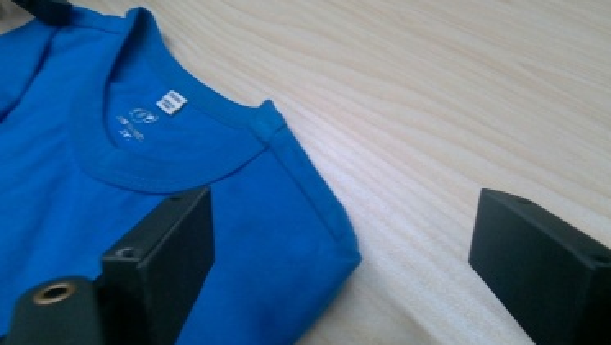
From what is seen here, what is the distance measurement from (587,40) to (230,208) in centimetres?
22.8

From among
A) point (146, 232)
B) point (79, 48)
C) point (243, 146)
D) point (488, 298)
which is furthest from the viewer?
point (79, 48)

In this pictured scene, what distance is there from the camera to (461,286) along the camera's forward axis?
0.127m

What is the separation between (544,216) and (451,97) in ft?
0.399

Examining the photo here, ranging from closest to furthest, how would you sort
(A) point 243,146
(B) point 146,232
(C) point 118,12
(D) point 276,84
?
(B) point 146,232, (A) point 243,146, (D) point 276,84, (C) point 118,12

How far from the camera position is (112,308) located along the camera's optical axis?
6.2cm

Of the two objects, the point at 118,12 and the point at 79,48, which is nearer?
the point at 79,48

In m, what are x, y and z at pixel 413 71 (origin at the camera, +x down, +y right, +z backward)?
(-0.057, 0.061, -0.201)

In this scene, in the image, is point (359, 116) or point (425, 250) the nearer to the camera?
point (425, 250)

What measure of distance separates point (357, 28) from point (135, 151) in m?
0.153

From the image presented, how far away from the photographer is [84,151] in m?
0.175

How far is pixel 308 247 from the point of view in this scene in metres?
0.137

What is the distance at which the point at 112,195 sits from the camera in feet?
0.517

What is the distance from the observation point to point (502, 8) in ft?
0.770

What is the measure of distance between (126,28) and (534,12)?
10.30 inches

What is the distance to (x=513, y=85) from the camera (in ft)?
0.621

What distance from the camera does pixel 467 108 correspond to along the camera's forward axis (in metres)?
0.181

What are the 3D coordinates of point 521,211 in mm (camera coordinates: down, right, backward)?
(9, 49, -80)

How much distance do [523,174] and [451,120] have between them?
0.136 ft

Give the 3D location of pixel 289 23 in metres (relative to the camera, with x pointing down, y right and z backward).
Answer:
(-0.098, -0.011, -0.237)

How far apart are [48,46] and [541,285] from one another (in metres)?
0.287

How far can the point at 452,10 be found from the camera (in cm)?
23.6

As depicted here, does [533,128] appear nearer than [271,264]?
No
